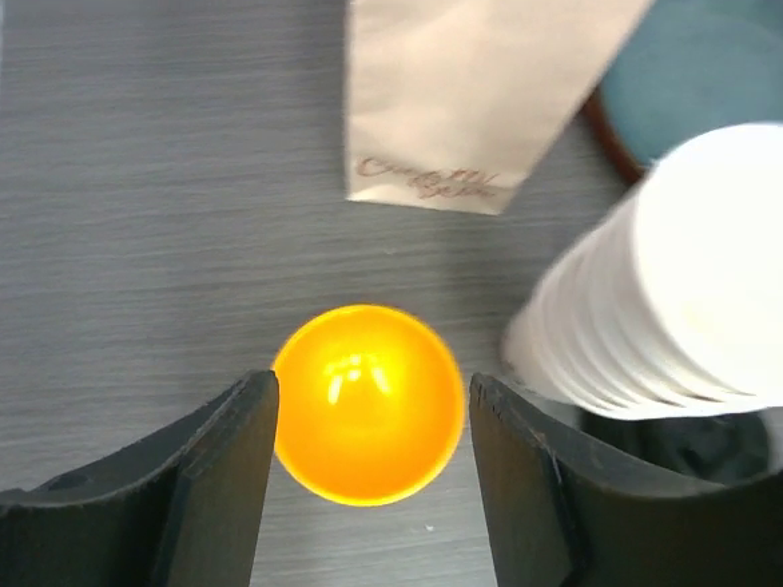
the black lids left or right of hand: right
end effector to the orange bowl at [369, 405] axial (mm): 87
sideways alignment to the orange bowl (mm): left by 5
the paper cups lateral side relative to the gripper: right
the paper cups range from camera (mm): 157
